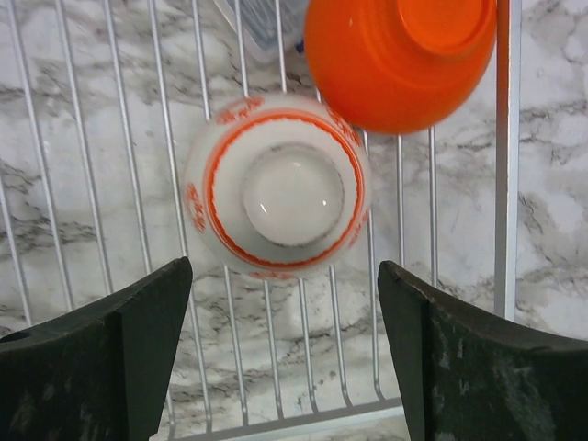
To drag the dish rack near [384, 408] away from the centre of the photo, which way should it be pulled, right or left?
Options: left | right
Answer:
right
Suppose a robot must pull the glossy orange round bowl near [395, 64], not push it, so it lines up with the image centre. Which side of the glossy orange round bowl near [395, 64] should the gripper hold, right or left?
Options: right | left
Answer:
left
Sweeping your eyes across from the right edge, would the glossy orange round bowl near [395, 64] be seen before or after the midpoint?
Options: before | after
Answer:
before
